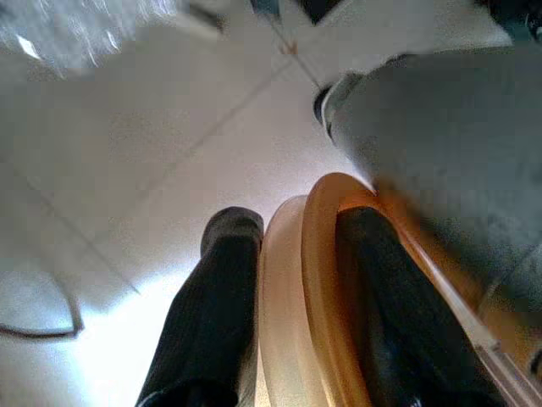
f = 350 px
**Question:** Check which of pixel (x=223, y=27) and pixel (x=398, y=293) is farther from the camera.
**Answer:** pixel (x=223, y=27)

**Question:** Check which of the orange-rimmed lid at (x=318, y=281) and pixel (x=271, y=177) is farther from the camera.
**Answer:** pixel (x=271, y=177)

**Question:** Check which of pixel (x=229, y=169) and pixel (x=295, y=272) is farther from the camera.
**Answer:** pixel (x=229, y=169)

**Question:** What's the depth to pixel (x=239, y=280)? (in inches) Digits only.
**Answer:** 2.5

**Question:** Give me the direct distance from pixel (x=329, y=386) to the orange-rimmed lid at (x=318, y=281). (in inches) Digits only.
**Answer:** 0.8

